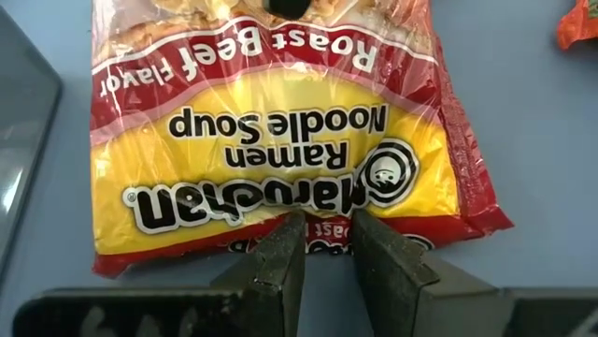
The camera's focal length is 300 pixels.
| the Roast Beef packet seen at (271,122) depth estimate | 8.7 cm |
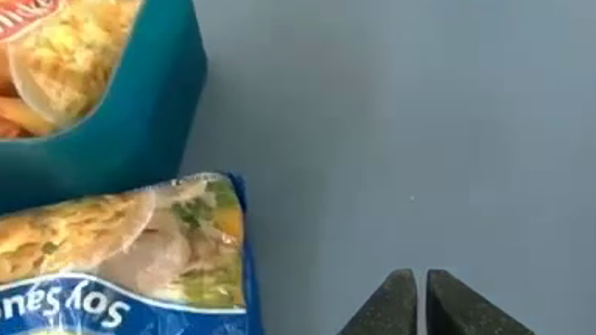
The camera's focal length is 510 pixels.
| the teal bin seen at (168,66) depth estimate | 22.2 cm |
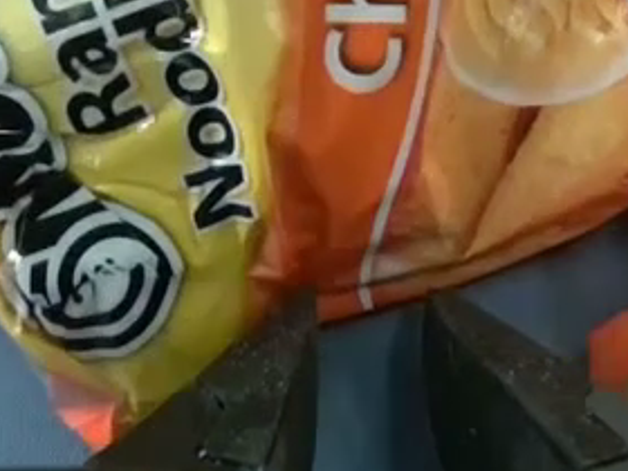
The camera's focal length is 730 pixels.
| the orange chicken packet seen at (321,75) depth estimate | 9.2 cm |
